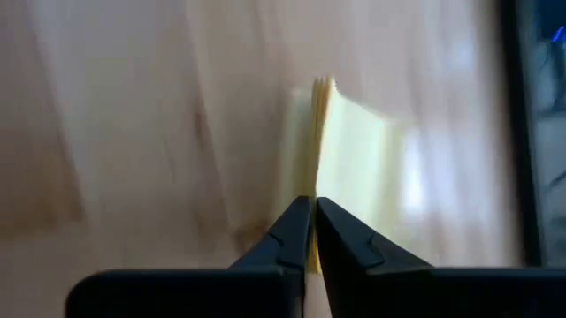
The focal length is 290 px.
1. Relative to the camera, is the spot at (83, 35) nearer than the spot at (274, 197)? Return a boolean.
true
2. Relative to the camera, is the spot at (397, 191) nearer than the spot at (62, 71)? Return a boolean.
false
3. Relative to the camera, is the spot at (378, 200) nearer than the spot at (279, 49)? Return a boolean.
false
4. What's the distance from my viewpoint to the spot at (173, 267)? Tell me briefly.
I'd say 0.101 meters.
5. Judging from the image, how far is the spot at (173, 267) from the spot at (397, 191)? Tell me briefly.
About 0.127 meters apart.
